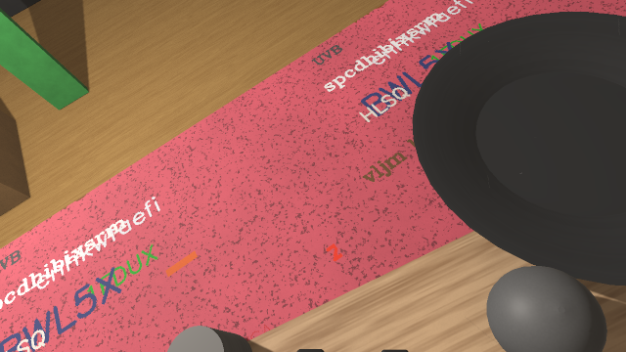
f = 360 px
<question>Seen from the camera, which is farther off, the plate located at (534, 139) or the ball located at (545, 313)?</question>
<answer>The plate.</answer>
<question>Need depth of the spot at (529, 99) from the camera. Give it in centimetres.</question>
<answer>22.4 centimetres.</answer>
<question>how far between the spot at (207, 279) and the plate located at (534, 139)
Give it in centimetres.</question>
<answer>21.3 centimetres.</answer>
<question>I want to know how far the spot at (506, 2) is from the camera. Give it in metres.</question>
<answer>0.276 metres.</answer>
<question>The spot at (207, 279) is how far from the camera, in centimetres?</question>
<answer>21.9 centimetres.</answer>
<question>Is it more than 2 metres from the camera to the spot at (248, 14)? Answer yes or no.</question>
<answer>No.</answer>
